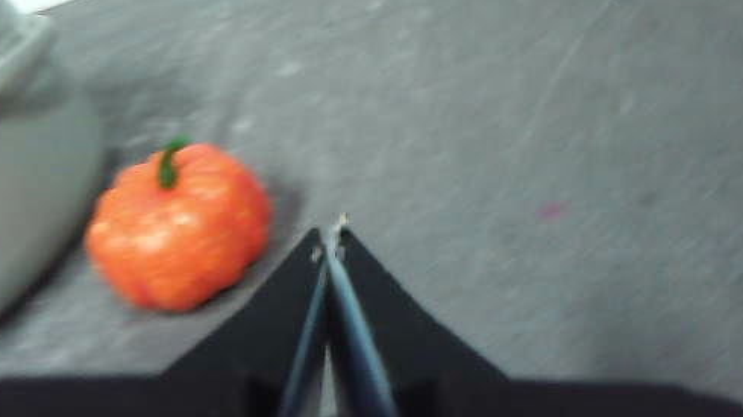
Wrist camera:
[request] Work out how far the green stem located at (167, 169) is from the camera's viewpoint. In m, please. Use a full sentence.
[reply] Measured from the camera, the green stem located at (167, 169) is 0.320 m away.
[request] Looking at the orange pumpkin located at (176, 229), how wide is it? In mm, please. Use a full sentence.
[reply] The orange pumpkin located at (176, 229) is roughly 81 mm across.
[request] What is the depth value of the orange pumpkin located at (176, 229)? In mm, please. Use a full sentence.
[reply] The camera is separated from the orange pumpkin located at (176, 229) by 300 mm.
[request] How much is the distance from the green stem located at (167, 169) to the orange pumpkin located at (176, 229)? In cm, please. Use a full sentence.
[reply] The estimated distance from the orange pumpkin located at (176, 229) to the green stem located at (167, 169) is 3.3 cm.
